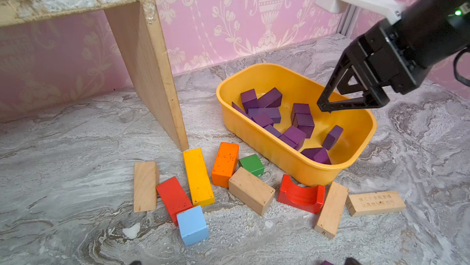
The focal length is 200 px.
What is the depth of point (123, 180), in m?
0.304
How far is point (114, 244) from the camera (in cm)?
24.8
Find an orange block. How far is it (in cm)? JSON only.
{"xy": [227, 157], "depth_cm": 30.0}
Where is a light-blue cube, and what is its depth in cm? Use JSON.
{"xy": [193, 227], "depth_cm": 23.5}
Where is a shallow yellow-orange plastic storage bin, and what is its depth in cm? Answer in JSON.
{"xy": [263, 76], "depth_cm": 41.6}
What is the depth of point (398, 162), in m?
0.344
